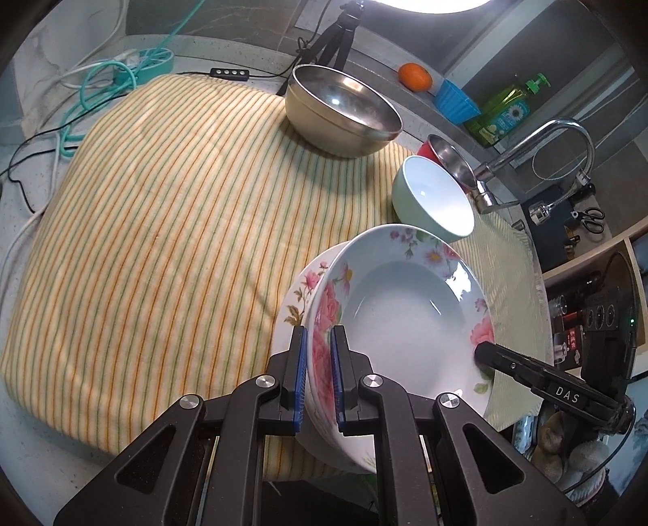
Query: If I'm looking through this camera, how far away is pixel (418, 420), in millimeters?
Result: 65 mm
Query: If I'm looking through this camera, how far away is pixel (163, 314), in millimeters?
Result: 150 mm
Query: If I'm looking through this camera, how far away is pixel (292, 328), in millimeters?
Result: 158 mm
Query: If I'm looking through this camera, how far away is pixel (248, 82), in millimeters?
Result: 328 mm
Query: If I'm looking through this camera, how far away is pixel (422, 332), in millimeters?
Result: 184 mm
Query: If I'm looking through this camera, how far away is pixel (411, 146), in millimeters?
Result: 452 mm
